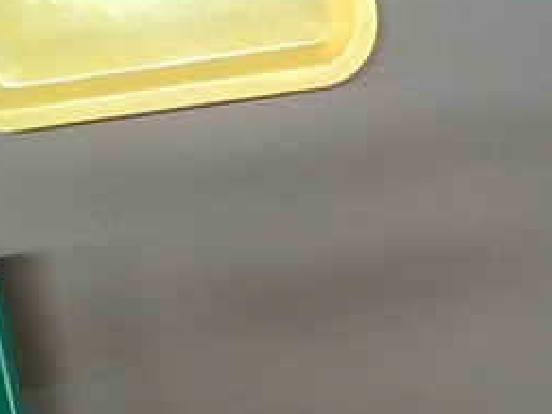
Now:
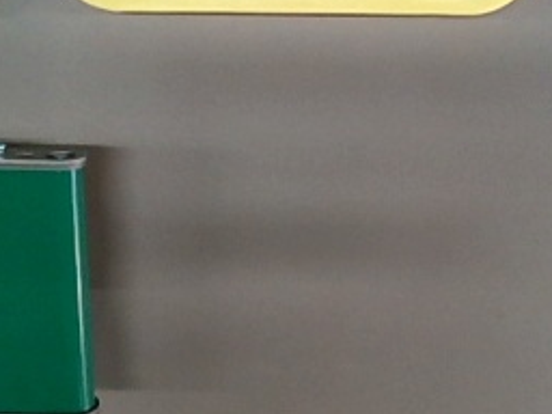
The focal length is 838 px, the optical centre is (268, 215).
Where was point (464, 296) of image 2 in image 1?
[379, 345]
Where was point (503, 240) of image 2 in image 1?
[404, 286]
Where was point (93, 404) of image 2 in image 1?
out of view
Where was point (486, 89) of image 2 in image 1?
[358, 150]
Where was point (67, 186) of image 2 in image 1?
out of view
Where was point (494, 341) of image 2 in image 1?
[416, 384]
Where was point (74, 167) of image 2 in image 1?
out of view
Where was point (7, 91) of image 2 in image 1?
out of view
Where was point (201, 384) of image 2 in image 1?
out of view
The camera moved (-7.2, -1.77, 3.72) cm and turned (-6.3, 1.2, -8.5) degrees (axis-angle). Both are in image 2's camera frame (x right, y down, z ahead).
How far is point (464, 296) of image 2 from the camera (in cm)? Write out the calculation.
In image 1: (379, 345)
Lens distortion: small
With the camera's turn undone = (379, 345) rotated by (6.3, -1.2, 8.5) degrees = (347, 265)
Shift in x = 347 - 464 = -117 px
Pixels from centre = 347 - 268 = 79 px
Depth = (focal length * move right - pixels from centre * move ahead) / shift = (838 * (-7.2) - 79 * 3.72) / (-117) = (-6033.6 - 293.88) / (-117) = -6327.48 / (-117) = 54.1 cm
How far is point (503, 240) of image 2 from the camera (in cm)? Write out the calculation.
In image 1: (404, 286)
Lens distortion: small
With the camera's turn undone = (404, 286) rotated by (6.3, -1.2, 8.5) degrees = (380, 212)
Shift in x = 380 - 503 = -123 px
Pixels from centre = 380 - 268 = 112 px
Depth = (focal length * move right - pixels from centre * move ahead) / shift = (838 * (-7.2) - 112 * 3.72) / (-123) = (-6033.6 - 416.64) / (-123) = -6450.24 / (-123) = 52.4 cm
